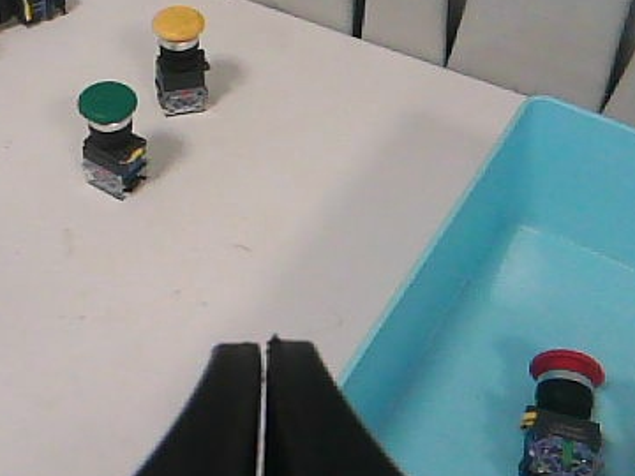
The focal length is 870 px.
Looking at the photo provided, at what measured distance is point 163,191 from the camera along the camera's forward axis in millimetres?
605

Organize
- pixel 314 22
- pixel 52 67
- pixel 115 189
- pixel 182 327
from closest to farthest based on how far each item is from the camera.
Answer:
pixel 182 327, pixel 115 189, pixel 52 67, pixel 314 22

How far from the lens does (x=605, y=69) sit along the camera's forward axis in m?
0.65

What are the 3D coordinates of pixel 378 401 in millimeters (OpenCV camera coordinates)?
(32, 85, 464)

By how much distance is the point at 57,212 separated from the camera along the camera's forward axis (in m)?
0.58

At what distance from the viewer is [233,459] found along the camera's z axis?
0.08 metres

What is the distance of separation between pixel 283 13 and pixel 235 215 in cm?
24.2

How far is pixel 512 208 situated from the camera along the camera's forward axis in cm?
58.6

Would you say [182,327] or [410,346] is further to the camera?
[182,327]

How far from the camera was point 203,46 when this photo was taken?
0.72 metres

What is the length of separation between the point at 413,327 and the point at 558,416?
0.09 meters

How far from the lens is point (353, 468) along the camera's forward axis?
0.08 meters

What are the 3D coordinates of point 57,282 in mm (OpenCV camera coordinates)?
(-166, 29, 546)

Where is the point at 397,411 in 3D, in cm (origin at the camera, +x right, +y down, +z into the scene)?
(4.4, 9.7, 49.6)

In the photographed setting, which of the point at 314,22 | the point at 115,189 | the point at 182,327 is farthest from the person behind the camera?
the point at 314,22

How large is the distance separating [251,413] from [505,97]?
0.64 m

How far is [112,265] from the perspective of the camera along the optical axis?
55.8 centimetres

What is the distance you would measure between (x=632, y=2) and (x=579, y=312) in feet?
0.74

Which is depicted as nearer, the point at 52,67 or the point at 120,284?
the point at 120,284

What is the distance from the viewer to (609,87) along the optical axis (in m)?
0.68

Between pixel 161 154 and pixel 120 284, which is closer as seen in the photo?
pixel 120 284

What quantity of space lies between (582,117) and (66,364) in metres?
0.34

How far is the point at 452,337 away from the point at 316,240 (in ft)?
0.37
